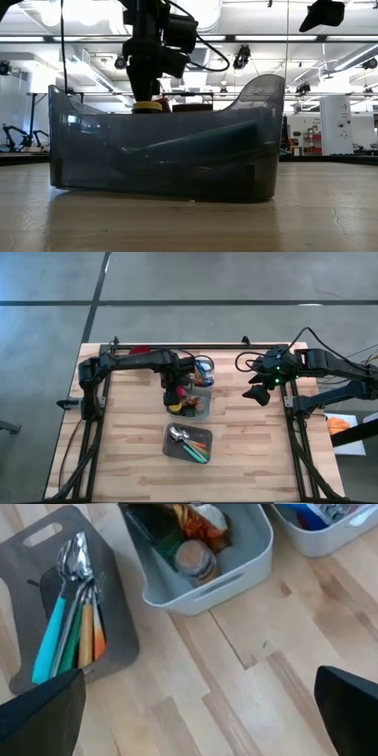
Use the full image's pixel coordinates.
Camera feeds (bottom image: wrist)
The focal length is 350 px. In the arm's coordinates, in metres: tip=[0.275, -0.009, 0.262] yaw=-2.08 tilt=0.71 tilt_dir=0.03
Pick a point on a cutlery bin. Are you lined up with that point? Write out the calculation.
Cutlery bin: pixel (70, 592)
Where the gripper would land if lowered vertically: (296, 703)
Offset right in the picture ≈ -0.262 m
Offset up in the picture ≈ 0.141 m
Picture right, in the arm's axes = (cos(yaw), sin(yaw)) = (cos(-2.08), sin(-2.08)) = (-0.487, -0.873)
Picture up, in the arm's axes = (-sin(yaw), cos(yaw)) = (0.873, -0.487)
Move = offset right × picture right + offset up × picture up = -0.262 × (-0.487, -0.873) + 0.141 × (0.873, -0.487) = (0.251, 0.160) m
Target = tip + move = (0.275, -0.009) + (0.251, 0.160) = (0.526, 0.151) m
Distance to move = √(0.251² + 0.160²) = 0.298 m
Lined up (within 0.02 m)? 0.298 ≥ 0.02, so no
